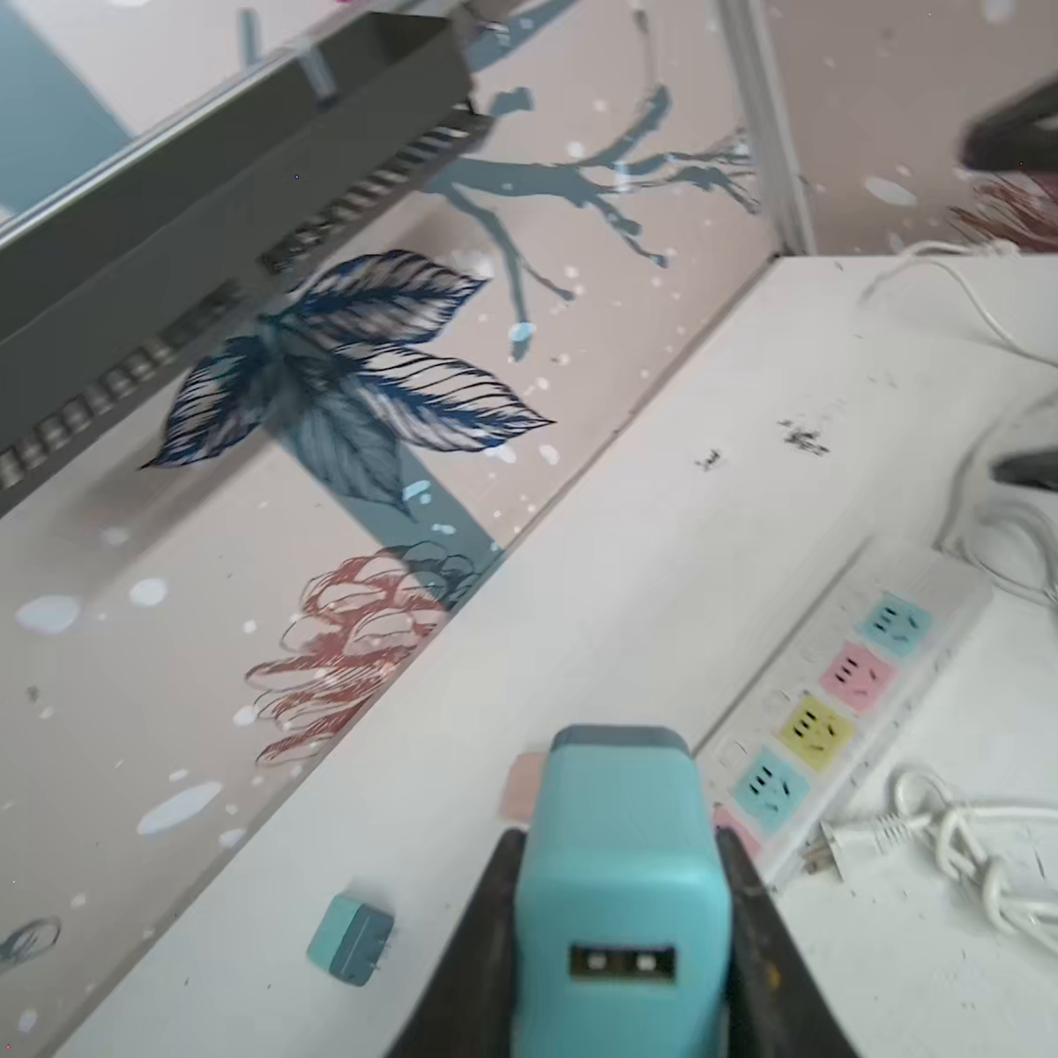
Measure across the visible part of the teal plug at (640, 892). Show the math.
Physical size ≈ 2.6 cm
Edge pixels: (516, 891), (730, 894)
Apparent size = √((730 − 516)² + (894 − 891)²) = 214 px
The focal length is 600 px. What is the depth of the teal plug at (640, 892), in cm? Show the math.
Depth = focal length × physical size ÷ apparent size = 600 × 2.6 ÷ 214 = 7.3 cm
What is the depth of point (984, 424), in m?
0.482
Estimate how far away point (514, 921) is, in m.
0.074
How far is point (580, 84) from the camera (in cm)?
61.2
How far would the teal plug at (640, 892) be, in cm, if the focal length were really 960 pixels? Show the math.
Depth = focal length × physical size ÷ apparent size = 960 × 2.6 ÷ 214 = 11.7 cm
